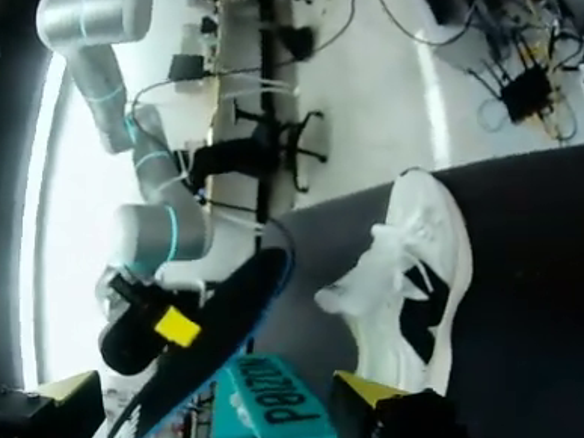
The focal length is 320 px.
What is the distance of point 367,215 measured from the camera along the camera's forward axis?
0.53 metres

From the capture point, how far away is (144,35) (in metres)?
0.42

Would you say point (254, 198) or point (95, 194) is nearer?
point (95, 194)

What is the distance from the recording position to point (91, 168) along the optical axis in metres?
2.85

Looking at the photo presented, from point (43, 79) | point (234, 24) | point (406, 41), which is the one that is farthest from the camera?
point (234, 24)

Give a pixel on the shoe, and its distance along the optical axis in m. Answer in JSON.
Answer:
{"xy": [412, 280], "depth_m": 0.317}

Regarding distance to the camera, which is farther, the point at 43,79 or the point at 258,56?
the point at 258,56

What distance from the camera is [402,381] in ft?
0.94

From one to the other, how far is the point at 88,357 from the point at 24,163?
2.16m

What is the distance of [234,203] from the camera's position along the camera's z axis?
3.43 m

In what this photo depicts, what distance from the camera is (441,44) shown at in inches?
32.68

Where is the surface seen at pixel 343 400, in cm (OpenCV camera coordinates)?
(2.0, 5.8, 9.2)

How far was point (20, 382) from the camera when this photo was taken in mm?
1908

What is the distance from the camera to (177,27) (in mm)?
3288

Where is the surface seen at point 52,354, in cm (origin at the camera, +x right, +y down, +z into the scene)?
(-256.8, 145.7, 251.7)

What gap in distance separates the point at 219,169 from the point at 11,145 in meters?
2.33

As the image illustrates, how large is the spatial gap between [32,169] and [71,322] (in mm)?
1672

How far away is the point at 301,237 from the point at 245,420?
1.495ft
